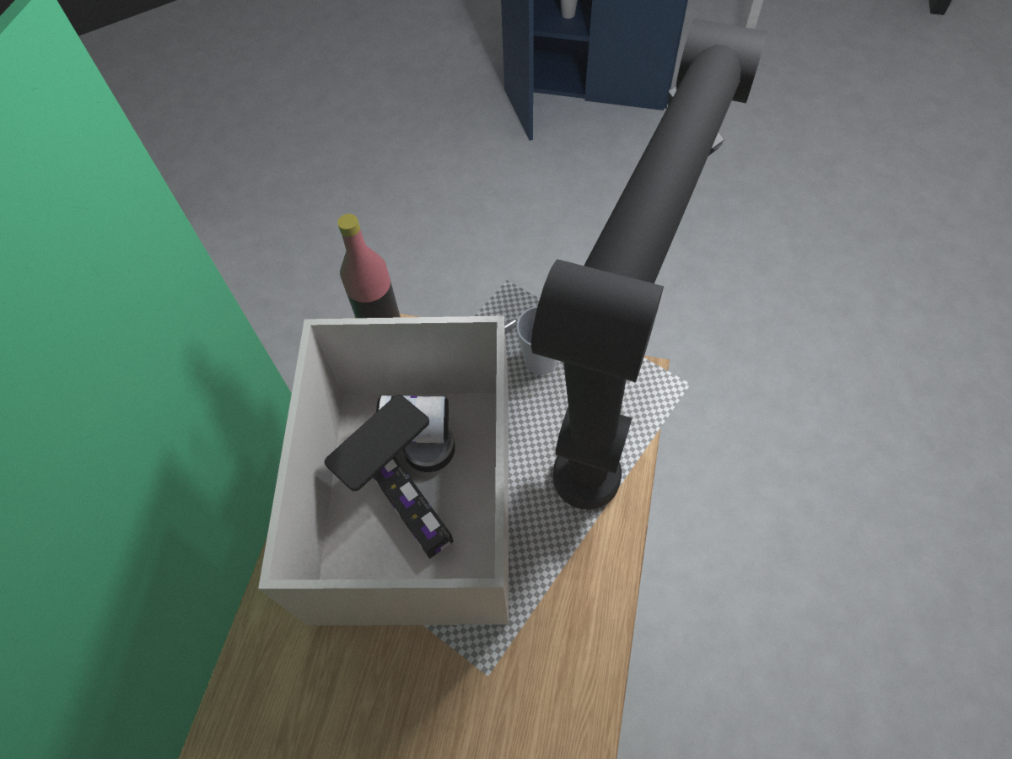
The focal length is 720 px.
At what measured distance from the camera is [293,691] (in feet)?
3.368

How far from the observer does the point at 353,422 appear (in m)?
1.235

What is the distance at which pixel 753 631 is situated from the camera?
67.25 inches

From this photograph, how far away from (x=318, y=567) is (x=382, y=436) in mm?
225

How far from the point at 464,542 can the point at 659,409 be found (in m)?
0.402

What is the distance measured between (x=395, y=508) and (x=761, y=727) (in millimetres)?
1052

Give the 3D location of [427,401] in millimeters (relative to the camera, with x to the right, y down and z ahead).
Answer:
(-124, 34, 1129)

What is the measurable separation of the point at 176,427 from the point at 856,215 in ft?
6.925

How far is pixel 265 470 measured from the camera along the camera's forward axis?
1.739 metres

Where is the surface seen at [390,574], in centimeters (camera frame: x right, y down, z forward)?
(-17.6, 29.9, 110.2)

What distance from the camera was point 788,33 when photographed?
2814 mm

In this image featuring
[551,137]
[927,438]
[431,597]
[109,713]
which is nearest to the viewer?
[431,597]

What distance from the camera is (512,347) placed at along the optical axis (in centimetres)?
130.5

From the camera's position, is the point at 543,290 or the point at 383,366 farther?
the point at 383,366

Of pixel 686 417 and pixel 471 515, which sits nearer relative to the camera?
pixel 471 515

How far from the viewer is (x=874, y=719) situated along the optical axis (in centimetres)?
160.7

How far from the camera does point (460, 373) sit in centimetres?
119.7
